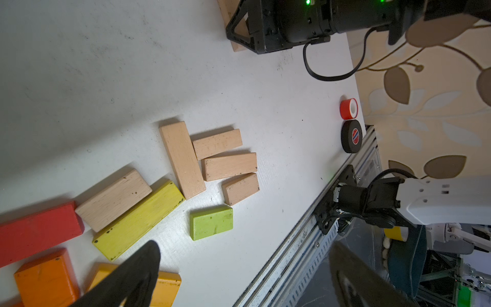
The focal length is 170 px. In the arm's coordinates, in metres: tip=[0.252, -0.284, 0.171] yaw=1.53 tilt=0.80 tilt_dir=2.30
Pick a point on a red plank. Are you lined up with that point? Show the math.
Red plank: pixel (43, 229)
Going straight down, the gripper lands at: (175, 203)
Error right in the picture ~ -0.108 m
Error up in the picture ~ -0.007 m
Picture right, in the arm's axes = (cos(yaw), sin(yaw)) = (cos(1.53), sin(1.53)) = (0.041, 0.999)
Picture up, in the arm's axes = (-sin(yaw), cos(yaw)) = (-0.999, 0.041)
Move = error right * picture right + error up * picture up = -0.108 * (0.041, 0.999) + (-0.007) * (-0.999, 0.041) = (0.003, -0.108) m
Target = tip + move = (0.252, -0.284) + (0.003, -0.108) = (0.255, -0.392) m
Distance to move = sqrt(0.003**2 + (-0.108)**2) = 0.108 m
Lined up (within 0.02 m)? 0.108 >= 0.02, so no
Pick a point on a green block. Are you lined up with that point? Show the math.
Green block: pixel (210, 222)
Going straight down, the gripper lands at: (175, 203)
Error right in the picture ~ 0.046 m
Error up in the picture ~ -0.029 m
Picture right, in the arm's axes = (cos(yaw), sin(yaw)) = (cos(1.53), sin(1.53)) = (0.041, 0.999)
Picture up, in the arm's axes = (-sin(yaw), cos(yaw)) = (-0.999, 0.041)
Move = error right * picture right + error up * picture up = 0.046 * (0.041, 0.999) + (-0.029) * (-0.999, 0.041) = (0.031, 0.045) m
Target = tip + move = (0.252, -0.284) + (0.031, 0.045) = (0.283, -0.239) m
Distance to move = sqrt(0.031**2 + 0.045**2) = 0.055 m
Lined up (within 0.02 m)? 0.055 >= 0.02, so no
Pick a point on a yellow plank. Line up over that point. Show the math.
Yellow plank: pixel (115, 239)
Going straight down, the gripper lands at: (175, 203)
Error right in the picture ~ -0.058 m
Error up in the picture ~ -0.026 m
Picture right, in the arm's axes = (cos(yaw), sin(yaw)) = (cos(1.53), sin(1.53)) = (0.041, 0.999)
Picture up, in the arm's axes = (-sin(yaw), cos(yaw)) = (-0.999, 0.041)
Move = error right * picture right + error up * picture up = -0.058 * (0.041, 0.999) + (-0.026) * (-0.999, 0.041) = (0.024, -0.059) m
Target = tip + move = (0.252, -0.284) + (0.024, -0.059) = (0.276, -0.343) m
Distance to move = sqrt(0.024**2 + (-0.059)**2) = 0.064 m
Already lined up (within 0.02 m)? 0.064 >= 0.02, so no
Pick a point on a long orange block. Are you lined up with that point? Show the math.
Long orange block: pixel (45, 277)
Going straight down, the gripper lands at: (175, 203)
Error right in the picture ~ -0.105 m
Error up in the picture ~ -0.046 m
Picture right, in the arm's axes = (cos(yaw), sin(yaw)) = (cos(1.53), sin(1.53)) = (0.041, 0.999)
Picture up, in the arm's axes = (-sin(yaw), cos(yaw)) = (-0.999, 0.041)
Move = error right * picture right + error up * picture up = -0.105 * (0.041, 0.999) + (-0.046) * (-0.999, 0.041) = (0.042, -0.107) m
Target = tip + move = (0.252, -0.284) + (0.042, -0.107) = (0.294, -0.391) m
Distance to move = sqrt(0.042**2 + (-0.107)**2) = 0.115 m
Lined up (within 0.02 m)? 0.115 >= 0.02, so no
